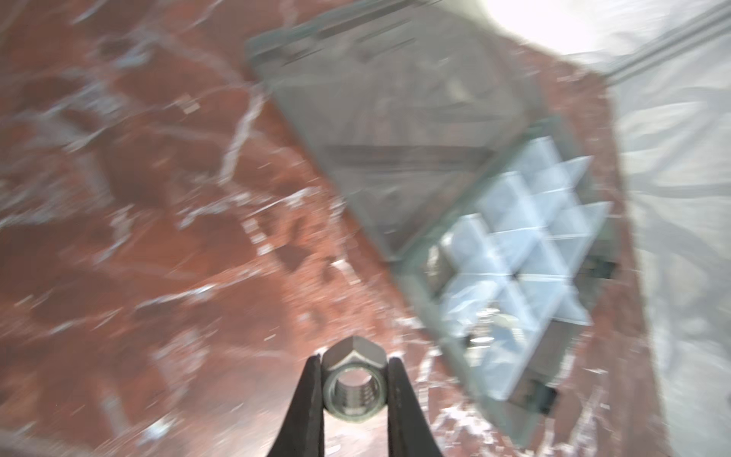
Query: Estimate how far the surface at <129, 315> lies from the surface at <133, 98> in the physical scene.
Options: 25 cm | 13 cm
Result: 13 cm
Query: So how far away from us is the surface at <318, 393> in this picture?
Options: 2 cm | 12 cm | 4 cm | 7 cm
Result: 7 cm
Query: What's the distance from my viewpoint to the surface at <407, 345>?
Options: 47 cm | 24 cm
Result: 24 cm
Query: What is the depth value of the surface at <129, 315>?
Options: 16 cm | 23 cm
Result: 16 cm
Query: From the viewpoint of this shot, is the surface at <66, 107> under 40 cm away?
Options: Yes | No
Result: Yes
